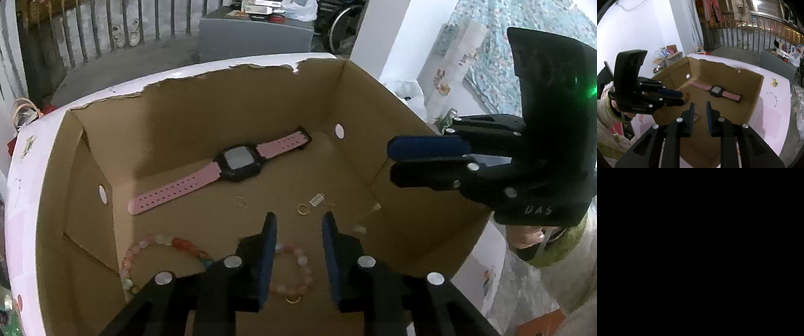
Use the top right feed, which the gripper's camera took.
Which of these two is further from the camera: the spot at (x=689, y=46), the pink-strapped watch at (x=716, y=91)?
spot at (x=689, y=46)
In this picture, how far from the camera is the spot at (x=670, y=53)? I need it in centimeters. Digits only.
125.4
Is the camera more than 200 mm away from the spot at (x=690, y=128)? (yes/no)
no
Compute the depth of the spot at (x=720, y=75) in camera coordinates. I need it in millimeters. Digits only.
253
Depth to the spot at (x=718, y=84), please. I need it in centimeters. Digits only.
28.5
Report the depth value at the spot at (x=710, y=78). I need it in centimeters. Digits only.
30.0
